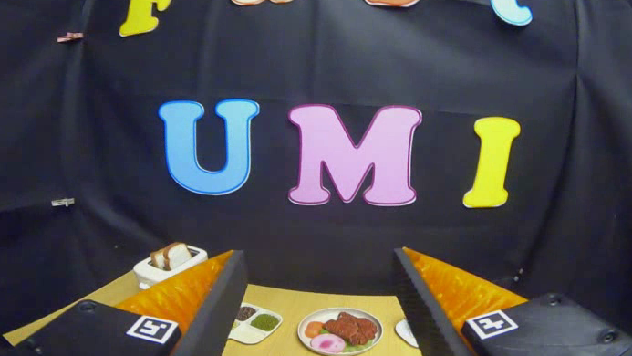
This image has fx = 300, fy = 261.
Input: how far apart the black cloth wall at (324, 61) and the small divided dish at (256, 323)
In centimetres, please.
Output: 78.5
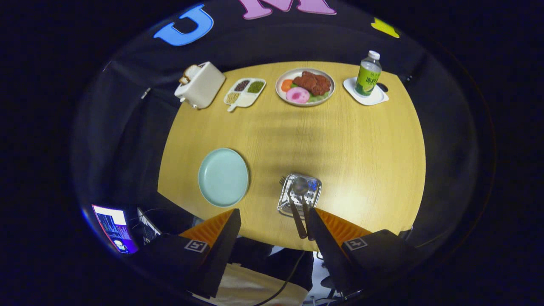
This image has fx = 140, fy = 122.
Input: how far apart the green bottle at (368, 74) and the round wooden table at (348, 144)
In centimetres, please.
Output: 24.0
